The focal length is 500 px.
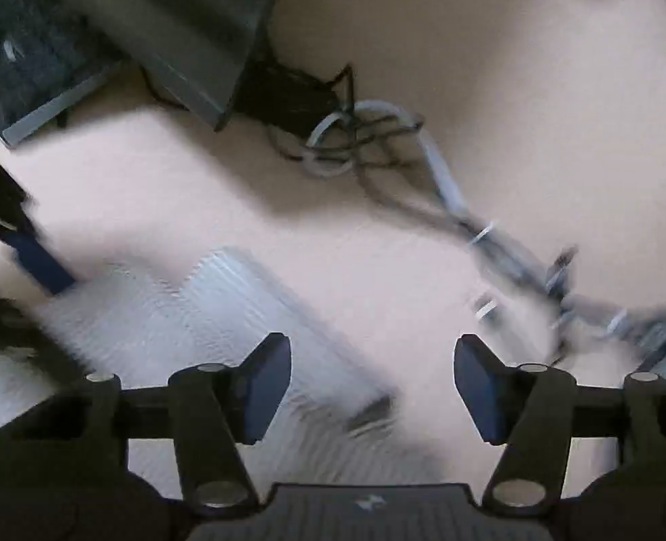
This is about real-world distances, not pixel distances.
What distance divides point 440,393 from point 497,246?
16.9 cm

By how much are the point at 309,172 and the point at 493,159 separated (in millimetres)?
164

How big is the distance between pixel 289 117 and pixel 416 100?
118 millimetres

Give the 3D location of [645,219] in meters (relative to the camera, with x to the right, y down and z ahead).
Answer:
(0.262, -0.039, 0.371)

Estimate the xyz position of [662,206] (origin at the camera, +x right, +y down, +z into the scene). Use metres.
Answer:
(0.272, -0.048, 0.357)

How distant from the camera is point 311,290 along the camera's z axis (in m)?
0.35

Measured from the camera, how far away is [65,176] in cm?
34.2

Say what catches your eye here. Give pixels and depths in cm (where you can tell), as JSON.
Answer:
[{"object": "keyboard", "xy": [18, 65], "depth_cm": 34.3}, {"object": "garment", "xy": [229, 328]}]

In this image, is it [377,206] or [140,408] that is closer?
[140,408]

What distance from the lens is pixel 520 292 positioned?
16.60 inches

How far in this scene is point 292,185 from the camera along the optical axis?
1.387 ft

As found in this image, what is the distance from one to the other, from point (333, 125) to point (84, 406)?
405mm

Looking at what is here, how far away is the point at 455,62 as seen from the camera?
0.41 meters

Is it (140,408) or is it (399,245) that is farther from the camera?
(399,245)

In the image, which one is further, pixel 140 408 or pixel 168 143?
pixel 168 143

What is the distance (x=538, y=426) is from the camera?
7.4cm

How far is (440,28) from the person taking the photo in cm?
40.2

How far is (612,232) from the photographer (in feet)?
1.29
